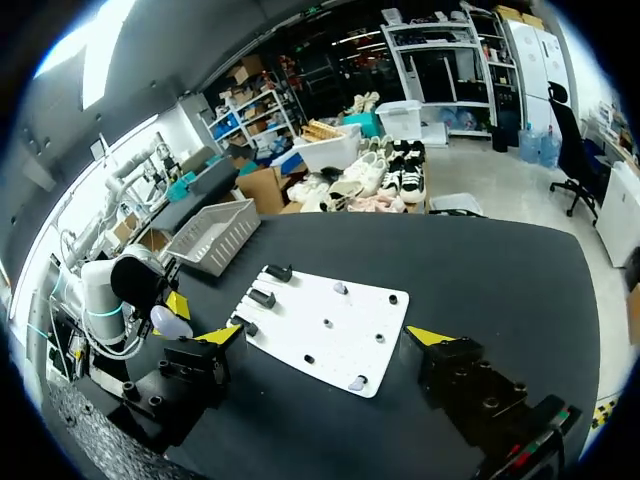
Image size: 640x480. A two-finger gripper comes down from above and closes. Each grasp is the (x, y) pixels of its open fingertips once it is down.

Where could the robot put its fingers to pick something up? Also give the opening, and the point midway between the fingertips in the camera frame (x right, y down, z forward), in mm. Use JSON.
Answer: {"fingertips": [[349, 379], [375, 389]], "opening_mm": 36, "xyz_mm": [45, 160, 213]}

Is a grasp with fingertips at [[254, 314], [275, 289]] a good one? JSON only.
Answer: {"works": true}

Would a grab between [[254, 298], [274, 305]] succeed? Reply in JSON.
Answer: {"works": false, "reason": "finger_hits_object"}

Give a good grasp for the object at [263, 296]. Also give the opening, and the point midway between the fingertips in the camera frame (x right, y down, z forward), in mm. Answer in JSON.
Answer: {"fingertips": [[257, 313], [273, 290]], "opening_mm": 54, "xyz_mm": [-106, 92, 363]}

